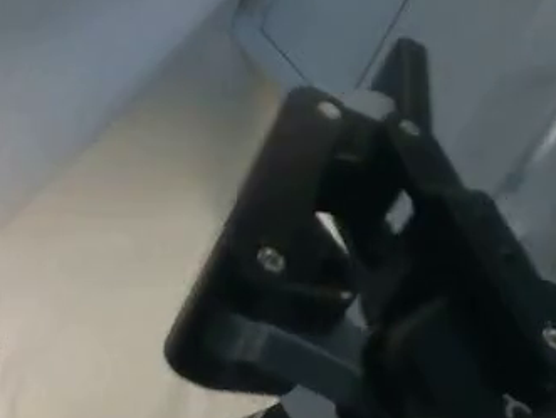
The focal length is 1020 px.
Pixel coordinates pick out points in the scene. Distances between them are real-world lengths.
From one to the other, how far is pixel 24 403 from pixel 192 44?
13.17 inches

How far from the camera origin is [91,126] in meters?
0.56

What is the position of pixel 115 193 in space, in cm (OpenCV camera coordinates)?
(-10.1, -0.9, 65.4)

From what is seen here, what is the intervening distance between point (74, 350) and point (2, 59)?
0.999ft

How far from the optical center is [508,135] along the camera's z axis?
472mm

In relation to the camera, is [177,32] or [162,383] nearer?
[177,32]

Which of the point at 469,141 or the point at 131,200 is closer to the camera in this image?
the point at 469,141

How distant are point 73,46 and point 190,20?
0.06m

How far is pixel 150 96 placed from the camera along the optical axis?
1.981 ft

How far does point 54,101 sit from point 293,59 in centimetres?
12.8

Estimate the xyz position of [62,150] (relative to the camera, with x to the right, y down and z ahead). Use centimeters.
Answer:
(-11.5, -3.1, 56.9)

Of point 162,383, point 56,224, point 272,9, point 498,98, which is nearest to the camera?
point 498,98

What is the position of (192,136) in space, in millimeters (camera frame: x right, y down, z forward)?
(-53, -45, 654)

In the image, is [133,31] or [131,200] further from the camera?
[131,200]

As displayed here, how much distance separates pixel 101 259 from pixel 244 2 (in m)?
0.21

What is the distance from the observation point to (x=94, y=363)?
2.633ft

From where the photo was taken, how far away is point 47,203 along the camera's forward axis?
2.036ft

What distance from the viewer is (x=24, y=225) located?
2.039 ft

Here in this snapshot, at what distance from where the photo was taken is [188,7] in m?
0.55

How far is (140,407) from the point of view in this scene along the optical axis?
90.3cm

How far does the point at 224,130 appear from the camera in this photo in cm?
66.6

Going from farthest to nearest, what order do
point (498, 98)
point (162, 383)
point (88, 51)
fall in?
point (162, 383), point (88, 51), point (498, 98)

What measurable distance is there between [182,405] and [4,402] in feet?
0.81
